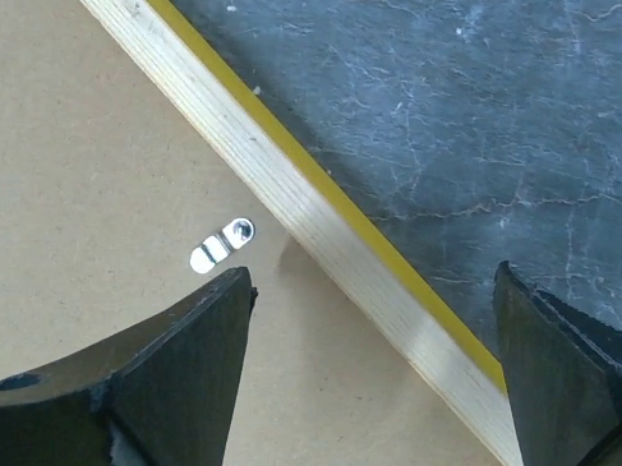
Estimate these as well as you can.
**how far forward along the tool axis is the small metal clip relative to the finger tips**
0.023 metres

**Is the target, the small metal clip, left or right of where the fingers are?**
Left

